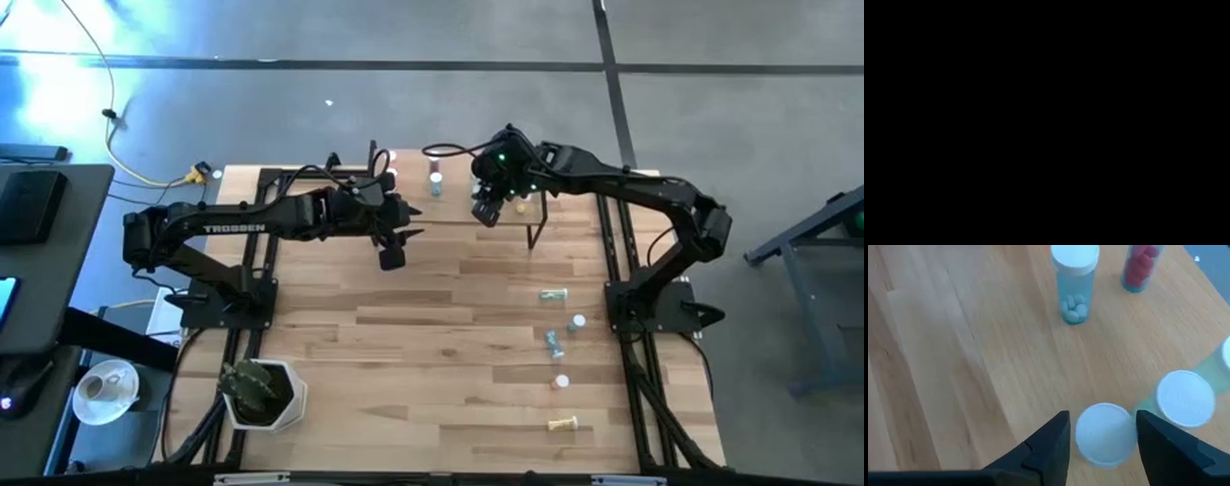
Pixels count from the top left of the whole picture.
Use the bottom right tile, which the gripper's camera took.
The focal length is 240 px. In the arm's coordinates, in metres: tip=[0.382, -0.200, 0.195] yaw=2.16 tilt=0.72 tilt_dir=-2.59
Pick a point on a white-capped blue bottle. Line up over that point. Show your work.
White-capped blue bottle: at (1103, 433)
Spot straight below the gripper: (1107, 419)
Error right in the picture ~ -0.004 m
Error up in the picture ~ -0.008 m
Picture right, in the arm's axes = (cos(yaw), sin(yaw)) = (cos(2.16), sin(2.16)) = (-0.556, 0.831)
Picture up, in the arm's axes = (-sin(yaw), cos(yaw)) = (-0.831, -0.556)
Move = error right * picture right + error up * picture up = -0.004 * (-0.556, 0.831) + (-0.008) * (-0.831, -0.556) = (0.009, 0.001) m
Goal = tip + move = (0.382, -0.200) + (0.009, 0.001) = (0.391, -0.199) m
Length of the move = sqrt(0.009**2 + 0.001**2) = 0.009 m
Lined up before the move (within 0.02 m)? 0.009 < 0.02, so yes
